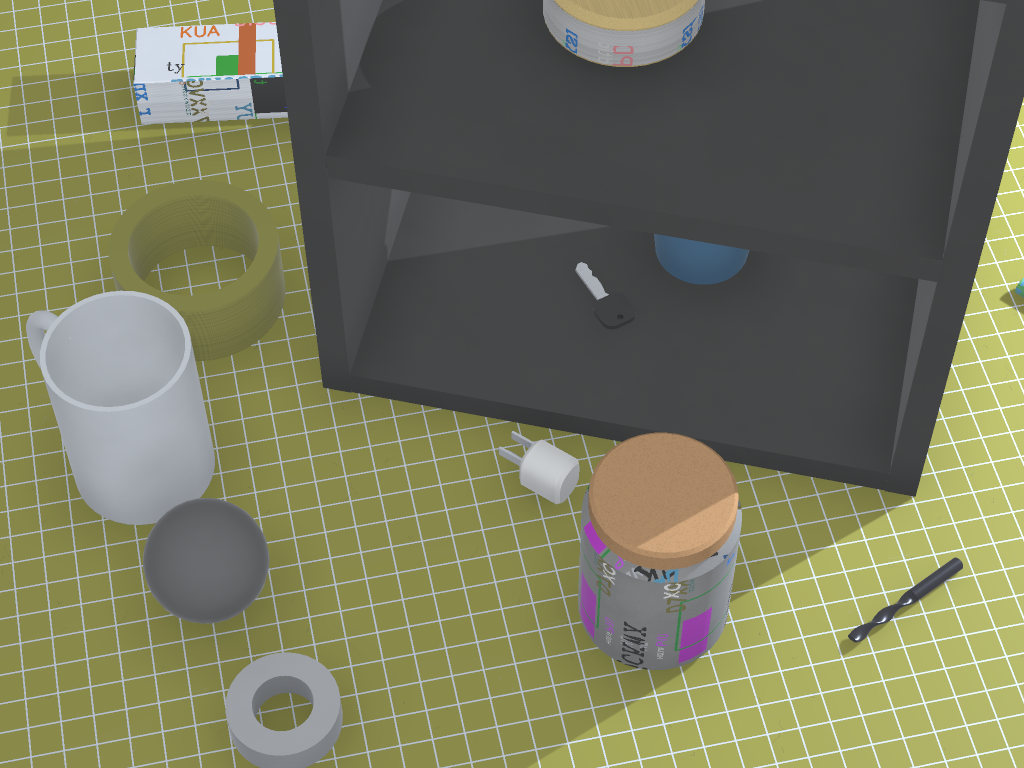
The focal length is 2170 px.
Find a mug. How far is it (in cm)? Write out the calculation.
Position in the image: (122, 368)
Edges: (59, 427), (200, 388)
Span in pixels = √((200 − 59)² + (427 − 388)²) = 146 px
True span ≈ 7.7 cm
Distance = focal length × true span ÷ span in pixels = 2170 × 7.7 ÷ 146 = 114.4 cm
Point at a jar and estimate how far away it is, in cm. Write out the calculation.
Position in the image: (658, 550)
Edges: (580, 541), (735, 560)
Span in pixels = √((735 − 580)² + (560 − 541)²) = 156 px
True span ≈ 7.8 cm
Distance = focal length × true span ÷ span in pixels = 2170 × 7.8 ÷ 156 = 108.5 cm
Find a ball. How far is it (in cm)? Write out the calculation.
Position in the image: (206, 560)
Edges: (143, 561), (268, 561)
Span in pixels = 268 − 143 = 125 px
True span ≈ 6.5 cm
Distance = focal length × true span ÷ span in pixels = 2170 × 6.5 ÷ 125 = 112.8 cm
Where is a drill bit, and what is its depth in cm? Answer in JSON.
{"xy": [909, 598], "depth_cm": 117.5}
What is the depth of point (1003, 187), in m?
1.352
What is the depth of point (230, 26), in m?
1.382
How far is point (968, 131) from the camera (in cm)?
103.2
